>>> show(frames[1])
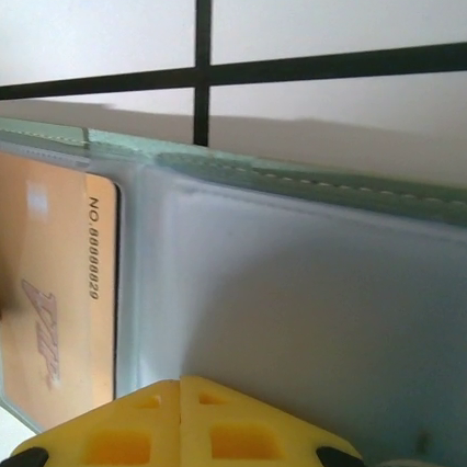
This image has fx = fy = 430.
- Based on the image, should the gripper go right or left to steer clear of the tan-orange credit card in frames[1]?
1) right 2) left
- 1
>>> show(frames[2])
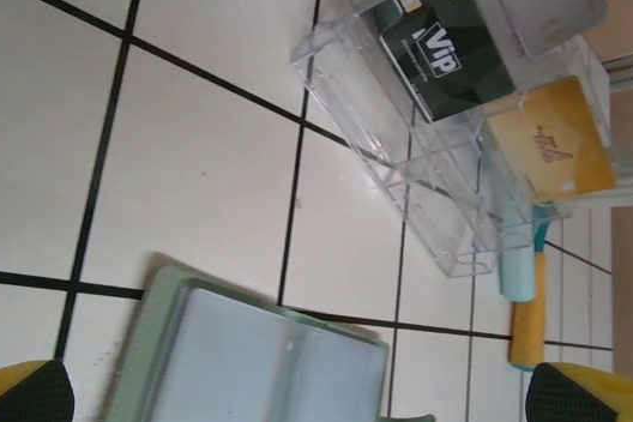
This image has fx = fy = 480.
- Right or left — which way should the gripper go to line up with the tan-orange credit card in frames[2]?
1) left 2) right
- 2
